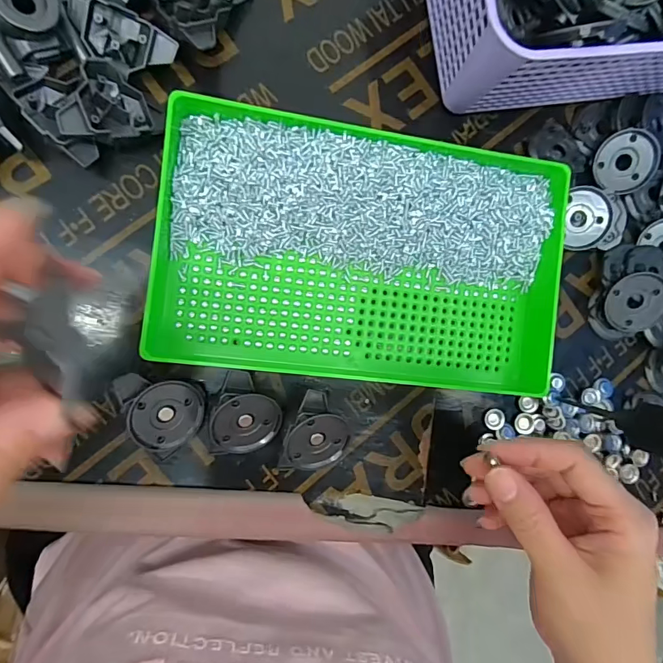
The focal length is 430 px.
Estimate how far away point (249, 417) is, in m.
0.252
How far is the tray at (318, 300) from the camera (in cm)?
27.4
